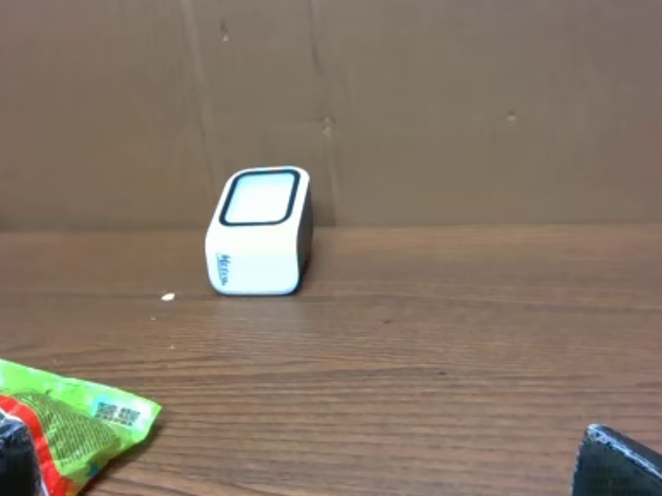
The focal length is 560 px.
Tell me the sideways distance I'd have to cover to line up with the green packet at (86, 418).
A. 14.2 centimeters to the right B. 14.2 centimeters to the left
B. 14.2 centimeters to the left

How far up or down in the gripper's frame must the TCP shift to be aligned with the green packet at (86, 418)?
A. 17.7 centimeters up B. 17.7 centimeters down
B. 17.7 centimeters down

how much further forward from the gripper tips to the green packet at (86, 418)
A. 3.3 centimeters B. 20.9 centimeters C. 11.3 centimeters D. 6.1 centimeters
B. 20.9 centimeters

